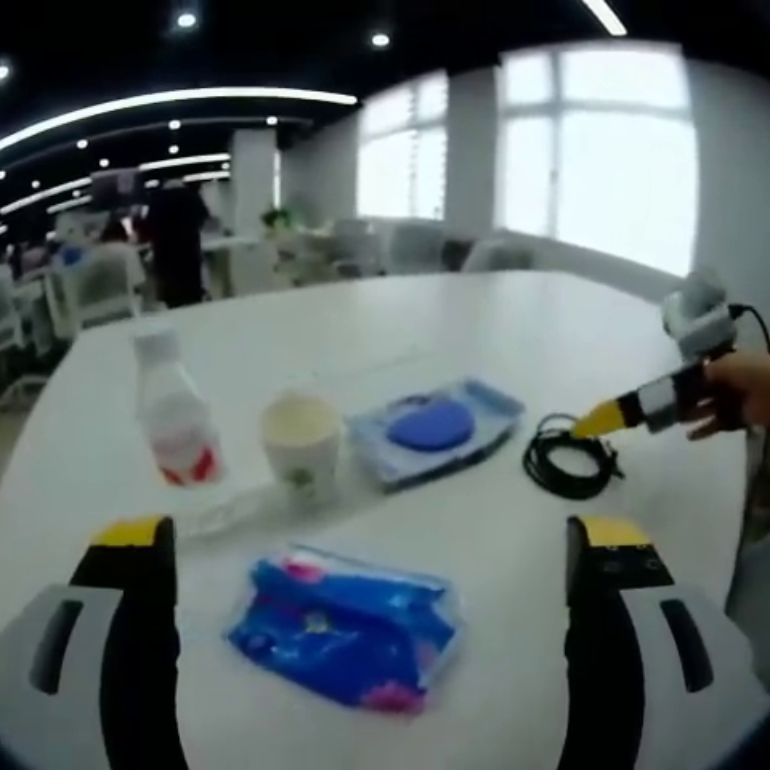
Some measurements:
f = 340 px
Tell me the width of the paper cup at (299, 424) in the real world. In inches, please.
Approx. 2 inches.

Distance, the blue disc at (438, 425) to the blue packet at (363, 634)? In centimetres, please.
Approx. 25 centimetres.

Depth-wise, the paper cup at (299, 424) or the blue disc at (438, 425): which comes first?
The paper cup.

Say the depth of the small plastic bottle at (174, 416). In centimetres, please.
Approx. 19 centimetres.

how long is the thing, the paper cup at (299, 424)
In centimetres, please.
Approx. 10 centimetres.

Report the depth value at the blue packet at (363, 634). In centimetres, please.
Approx. 16 centimetres.

